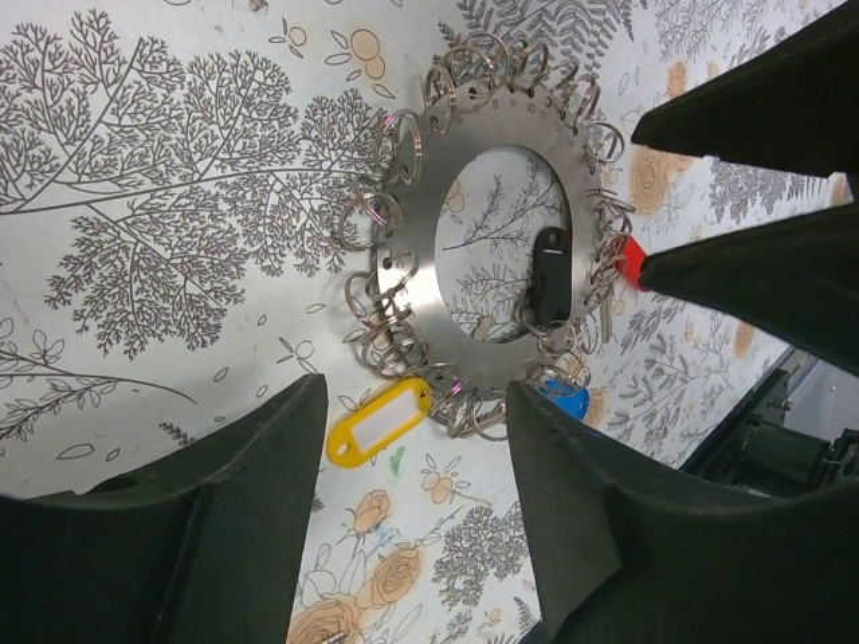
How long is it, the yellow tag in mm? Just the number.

49

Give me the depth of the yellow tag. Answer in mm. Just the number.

204

